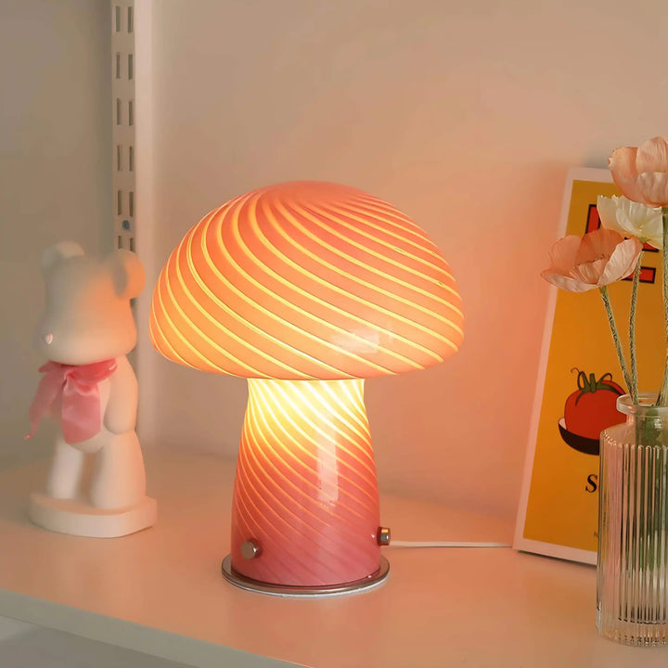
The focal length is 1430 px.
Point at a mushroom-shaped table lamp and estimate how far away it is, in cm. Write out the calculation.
Location: (306, 366)
Edges: (306, 182), (306, 594)
Size in the image = 594 - 182 = 412 px
Actual size ≈ 23.4 cm
Depth = focal length × actual size / size in the image = 1430 × 23.4 / 412 = 81.2 cm
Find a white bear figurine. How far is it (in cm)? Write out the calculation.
Location: (91, 394)
Edges: (77, 244), (96, 536)
Size in the image = √((96 - 77)² + (536 - 244)²) = 293 px
Actual size ≈ 19.2 cm
Depth = focal length × actual size / size in the image = 1430 × 19.2 / 293 = 93.7 cm
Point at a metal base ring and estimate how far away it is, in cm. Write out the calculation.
Location: (304, 590)
Edges: (223, 575), (382, 583)
Size in the image = √((382 - 223)² + (583 - 575)²) = 159 px
Actual size ≈ 9.5 cm
Depth = focal length × actual size / size in the image = 1430 × 9.5 / 159 = 85.4 cm
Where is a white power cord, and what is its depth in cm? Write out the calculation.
Location: (444, 544)
Edges: (390, 544), (510, 545)
Size in the image = √((510 - 390)² + (545 - 544)²) = 120 px
Actual size ≈ 7.8 cm
Depth = focal length × actual size / size in the image = 1430 × 7.8 / 120 = 93.0 cm
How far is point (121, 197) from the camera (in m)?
1.122
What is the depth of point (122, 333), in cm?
93.6
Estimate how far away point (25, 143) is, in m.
1.168
